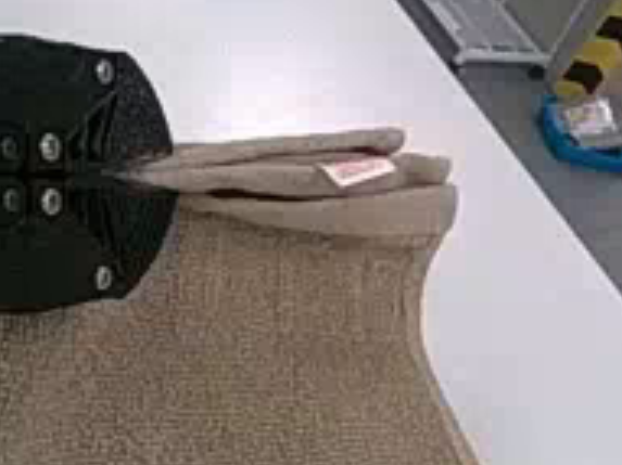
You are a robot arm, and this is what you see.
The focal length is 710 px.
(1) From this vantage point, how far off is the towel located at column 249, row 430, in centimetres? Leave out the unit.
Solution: 26.4
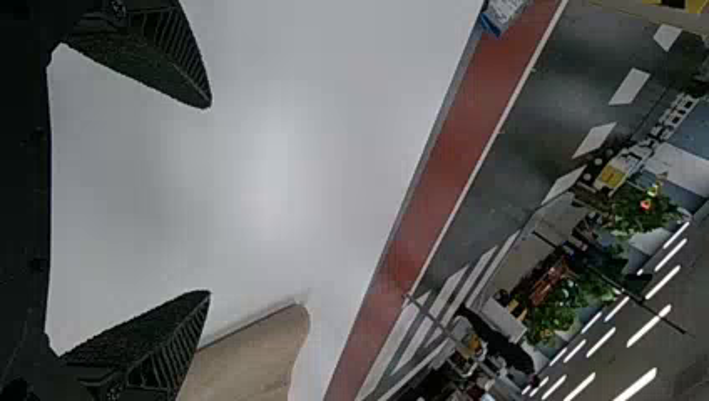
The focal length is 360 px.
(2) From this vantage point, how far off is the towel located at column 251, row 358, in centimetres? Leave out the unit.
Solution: 43.1
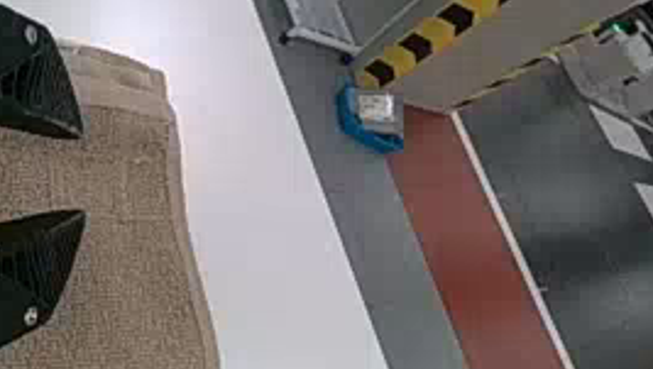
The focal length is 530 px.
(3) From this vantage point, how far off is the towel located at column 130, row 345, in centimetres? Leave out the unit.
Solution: 22.8
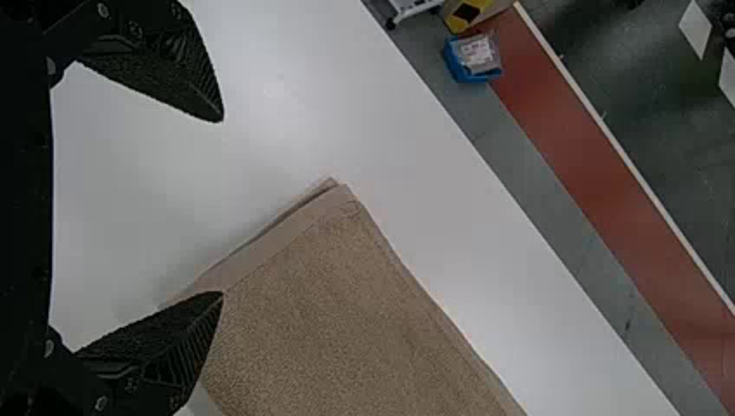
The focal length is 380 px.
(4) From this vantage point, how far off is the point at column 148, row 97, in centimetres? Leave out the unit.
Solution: 25.3
